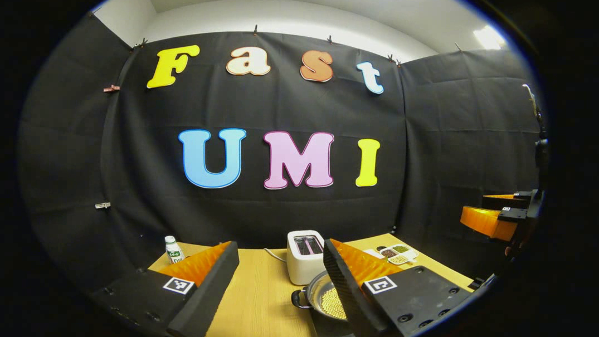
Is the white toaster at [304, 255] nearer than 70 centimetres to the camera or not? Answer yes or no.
yes
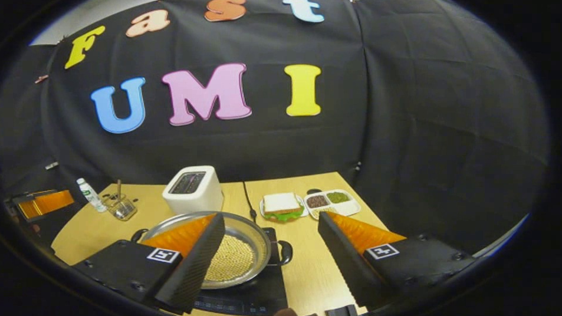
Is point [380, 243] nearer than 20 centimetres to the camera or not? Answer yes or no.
yes
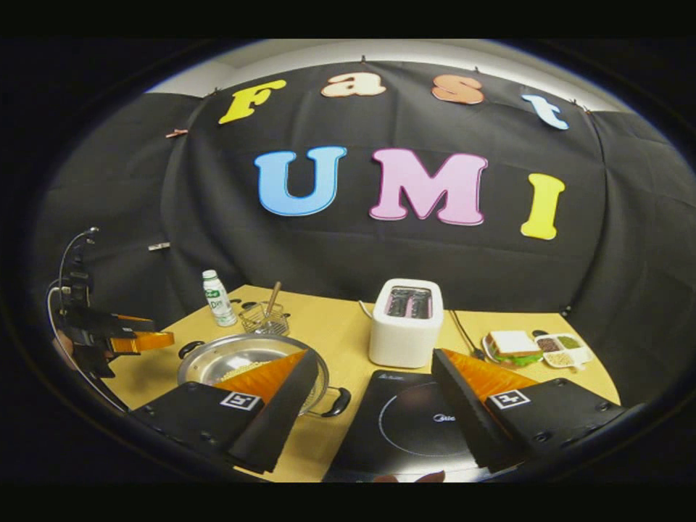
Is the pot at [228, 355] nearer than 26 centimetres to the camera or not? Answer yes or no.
no
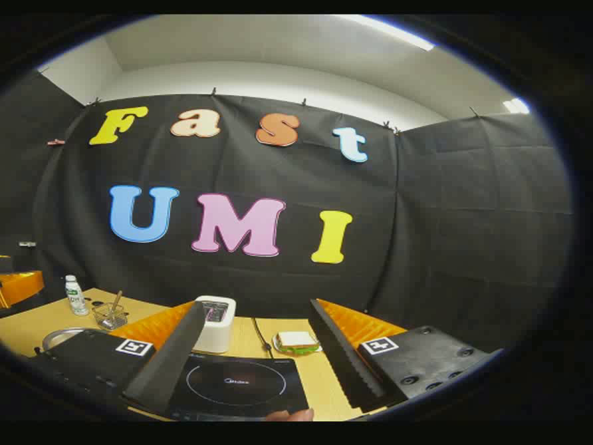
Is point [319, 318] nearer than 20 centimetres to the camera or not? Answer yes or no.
yes
